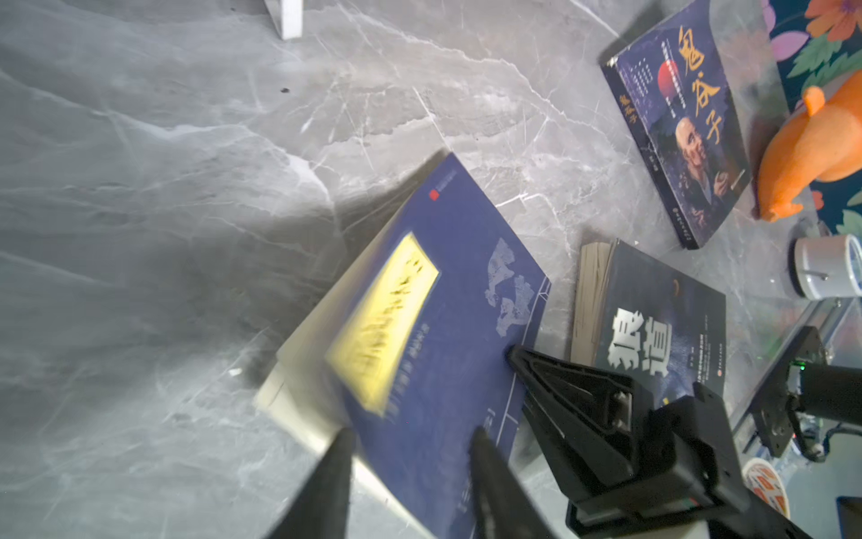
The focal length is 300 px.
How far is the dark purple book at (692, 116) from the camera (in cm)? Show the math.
True span: about 20.8 cm
Opposite edges: (652, 29), (734, 204)
Span in pixels = sqrt((734 - 652)^2 + (204 - 29)^2) = 193 px
Distance = focal length * true span / span in pixels = 300 * 20.8 / 193 = 32.3 cm
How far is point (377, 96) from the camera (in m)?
0.205
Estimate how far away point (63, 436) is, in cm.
13.6
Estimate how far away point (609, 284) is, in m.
0.249
